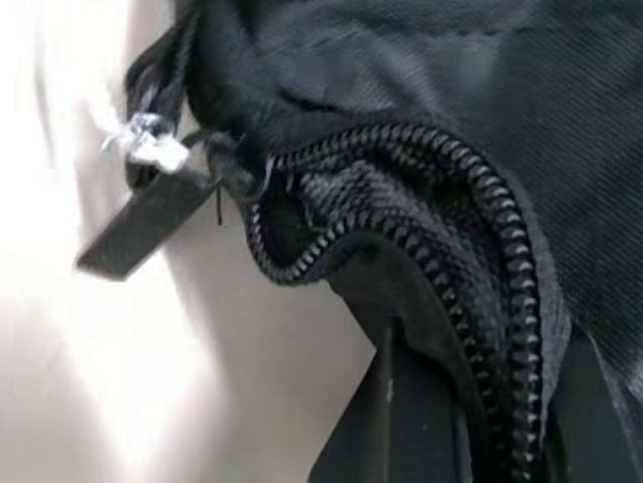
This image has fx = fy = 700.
1. For this image, determine the depth of the surface at 508,66.
About 10.4 cm from the camera.
2. For this image, determine the depth of the surface at 369,164.
About 8.1 cm from the camera.
3. For this image, determine the depth of the surface at 168,226.
About 10.9 cm from the camera.
4. For this image, determine the depth of the surface at 243,44.
About 10.7 cm from the camera.
5. For this image, determine the depth of the surface at 177,401.
About 11.8 cm from the camera.
6. For this image, determine the depth of the surface at 233,62.
About 10.5 cm from the camera.
7. Quick one: depth of the surface at 527,448?
Approximately 6.2 cm.
